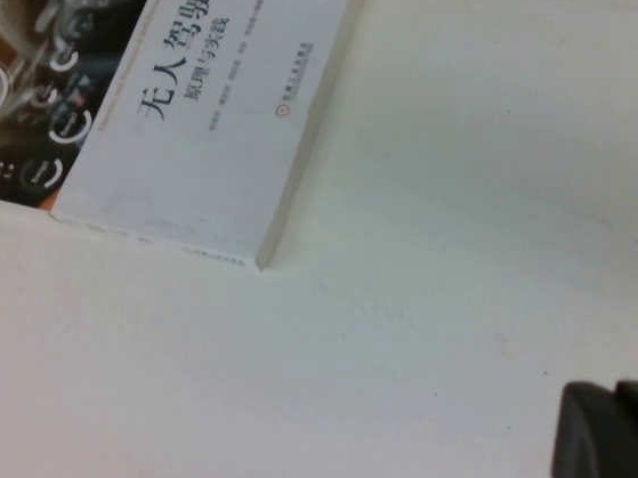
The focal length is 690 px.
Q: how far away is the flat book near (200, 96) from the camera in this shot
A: 345mm
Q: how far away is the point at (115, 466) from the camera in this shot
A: 294mm
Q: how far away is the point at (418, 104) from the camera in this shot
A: 326mm
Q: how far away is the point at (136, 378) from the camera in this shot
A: 306mm
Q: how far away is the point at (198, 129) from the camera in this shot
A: 338mm
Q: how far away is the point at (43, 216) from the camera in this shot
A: 343mm
